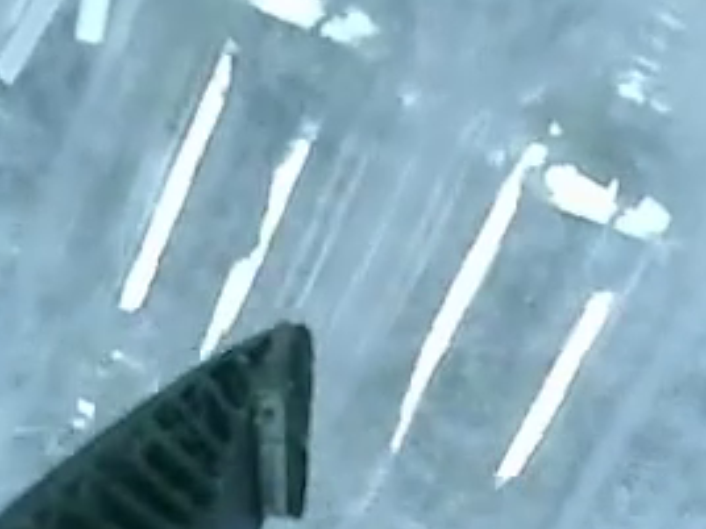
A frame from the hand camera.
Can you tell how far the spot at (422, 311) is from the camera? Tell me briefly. Depth: 7.2 inches.
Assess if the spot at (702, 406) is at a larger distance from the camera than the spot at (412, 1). yes
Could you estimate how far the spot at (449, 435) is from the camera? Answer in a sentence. I'd say 7.5 inches.
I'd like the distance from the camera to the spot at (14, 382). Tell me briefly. About 7.5 inches.
